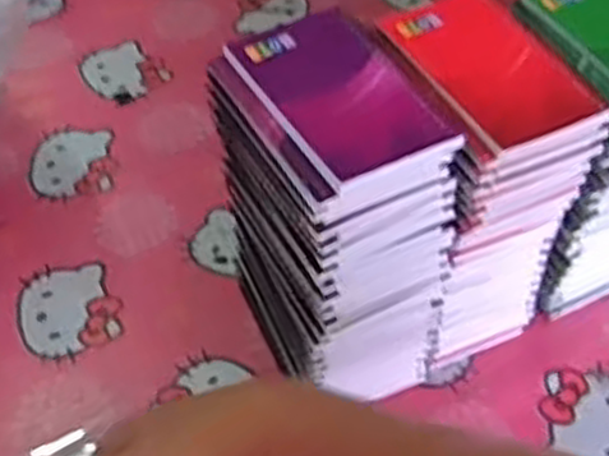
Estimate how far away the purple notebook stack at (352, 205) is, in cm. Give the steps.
Edges: (320, 12), (385, 397)
Real size ≈ 25.4 cm
Apparent size = √((385 - 320)² + (397 - 12)²) = 390 px
Focal length ≈ 950 px
Distance from the camera = focal length × real size / apparent size = 950 × 25.4 / 390 = 61.9 cm
